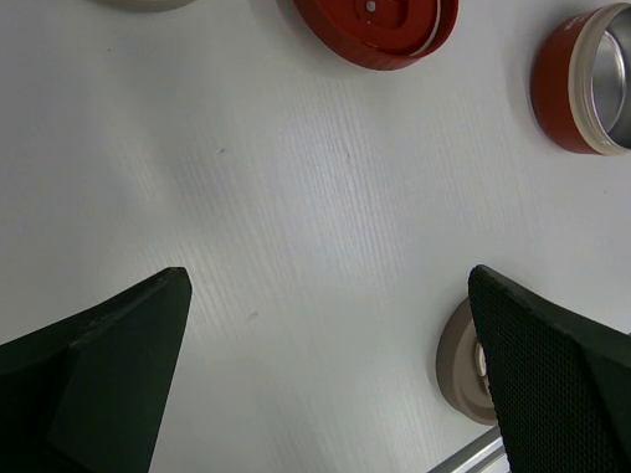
> is the point at (122, 245) behind the point at (117, 310) depth-wise
Return a boolean.
true
> How far from the point at (97, 411) is the point at (122, 245)? I need it in cm. Leave out the unit.
19.8
> Nearer to camera: the point at (119, 361), or the point at (370, 20)?
point at (119, 361)
> Which object lies further away from the lens, the point at (528, 415) or the point at (573, 400)?
point at (528, 415)
> Estimate the distance between the camera and the point at (97, 411). I need it in cm. Leave out the unit.
9.5
